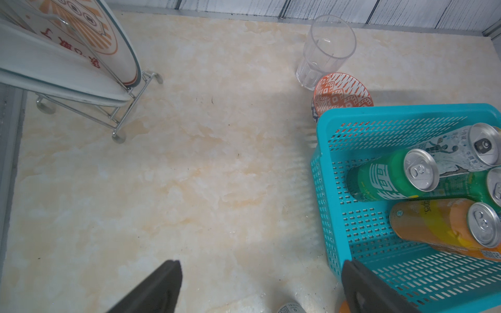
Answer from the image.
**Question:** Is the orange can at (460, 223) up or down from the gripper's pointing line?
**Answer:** down

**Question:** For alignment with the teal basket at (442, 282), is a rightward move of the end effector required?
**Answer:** yes

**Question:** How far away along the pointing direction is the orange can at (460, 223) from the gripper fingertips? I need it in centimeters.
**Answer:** 10.7

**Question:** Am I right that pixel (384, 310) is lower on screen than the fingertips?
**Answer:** yes

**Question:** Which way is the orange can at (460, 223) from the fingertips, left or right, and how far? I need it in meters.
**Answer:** right 0.264

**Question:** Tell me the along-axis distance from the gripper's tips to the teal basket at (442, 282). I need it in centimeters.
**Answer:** 9.2

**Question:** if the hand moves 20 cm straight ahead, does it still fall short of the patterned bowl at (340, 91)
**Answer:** yes

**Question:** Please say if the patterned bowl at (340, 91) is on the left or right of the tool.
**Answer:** right

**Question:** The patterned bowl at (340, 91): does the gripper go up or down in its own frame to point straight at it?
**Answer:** up

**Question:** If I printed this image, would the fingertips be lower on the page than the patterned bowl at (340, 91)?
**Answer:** yes

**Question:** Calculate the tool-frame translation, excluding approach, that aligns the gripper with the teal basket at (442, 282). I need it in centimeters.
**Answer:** right 27.3; down 17.1

